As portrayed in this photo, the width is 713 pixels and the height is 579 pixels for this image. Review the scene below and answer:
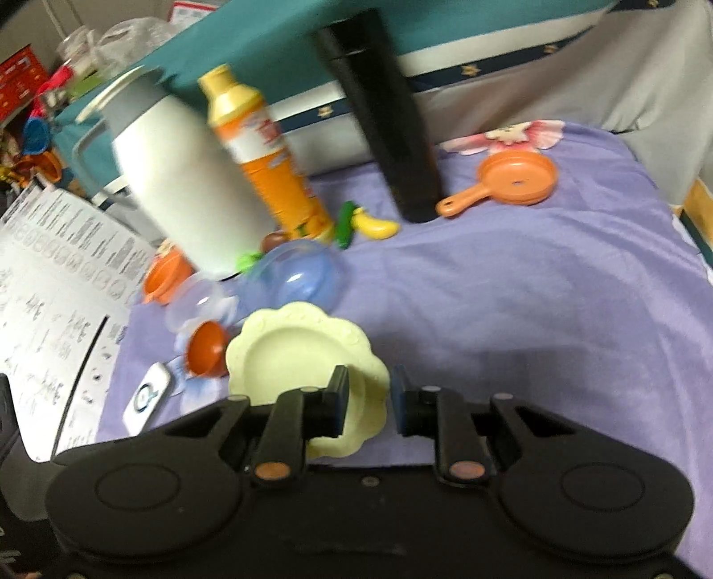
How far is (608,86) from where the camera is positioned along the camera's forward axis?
10.88 inches

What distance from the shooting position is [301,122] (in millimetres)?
390

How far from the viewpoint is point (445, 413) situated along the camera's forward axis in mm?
80

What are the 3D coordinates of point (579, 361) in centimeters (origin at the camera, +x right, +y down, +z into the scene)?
(15.8, 5.2, 20.6)

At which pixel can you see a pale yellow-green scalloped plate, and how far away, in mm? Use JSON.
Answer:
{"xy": [290, 352], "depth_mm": 173}

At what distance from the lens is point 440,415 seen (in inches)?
3.11

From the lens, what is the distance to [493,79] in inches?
11.13

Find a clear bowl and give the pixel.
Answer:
[201, 303]

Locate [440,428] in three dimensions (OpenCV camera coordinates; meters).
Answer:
(0.017, 0.032, 0.072)

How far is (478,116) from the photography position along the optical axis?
35.3cm

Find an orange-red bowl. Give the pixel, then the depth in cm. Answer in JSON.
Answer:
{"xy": [207, 350], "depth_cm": 34.0}

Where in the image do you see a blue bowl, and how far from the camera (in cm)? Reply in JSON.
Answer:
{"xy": [303, 276], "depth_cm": 36.1}

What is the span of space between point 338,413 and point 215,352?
0.297 meters

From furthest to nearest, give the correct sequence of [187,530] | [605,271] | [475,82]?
1. [475,82]
2. [605,271]
3. [187,530]

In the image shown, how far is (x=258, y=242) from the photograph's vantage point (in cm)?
43.6

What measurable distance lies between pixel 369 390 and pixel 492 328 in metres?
0.142

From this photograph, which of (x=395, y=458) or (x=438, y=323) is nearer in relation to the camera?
(x=395, y=458)

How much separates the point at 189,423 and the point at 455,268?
0.888ft

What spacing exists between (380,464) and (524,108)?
0.427 m

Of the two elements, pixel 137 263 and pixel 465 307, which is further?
pixel 137 263

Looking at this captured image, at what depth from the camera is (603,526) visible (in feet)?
0.106
